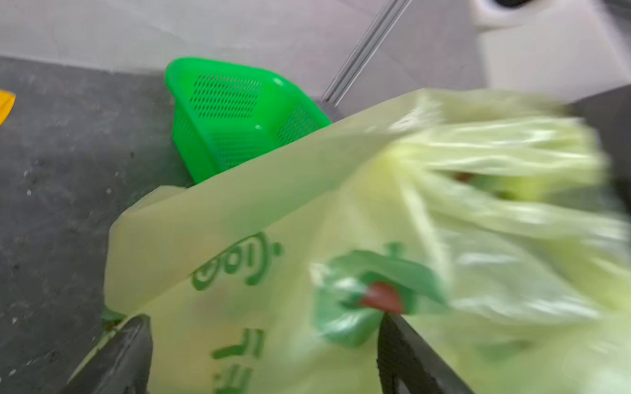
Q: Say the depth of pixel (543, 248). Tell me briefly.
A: Around 8.9 centimeters.
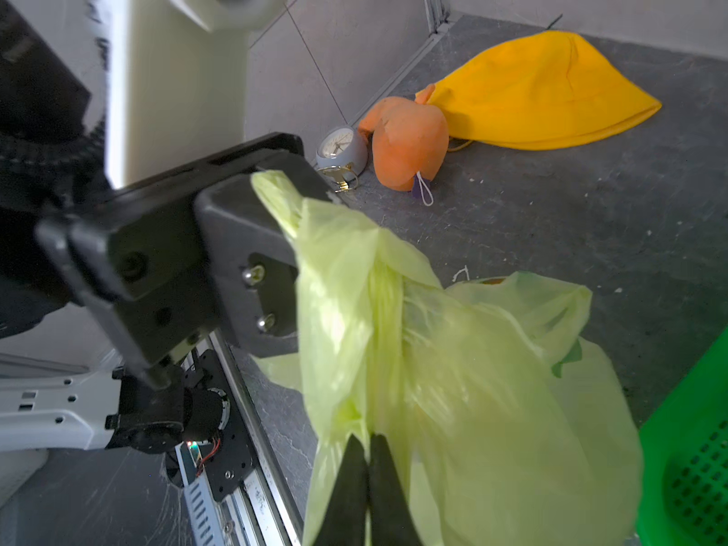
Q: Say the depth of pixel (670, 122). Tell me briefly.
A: Around 34.7 centimeters.
